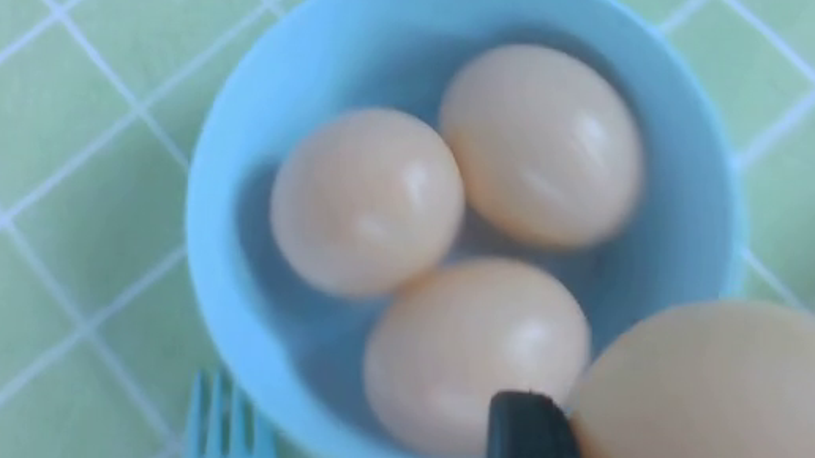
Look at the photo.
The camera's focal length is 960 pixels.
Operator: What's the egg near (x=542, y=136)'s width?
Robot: 41 millimetres
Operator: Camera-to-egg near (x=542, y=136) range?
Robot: 217 millimetres
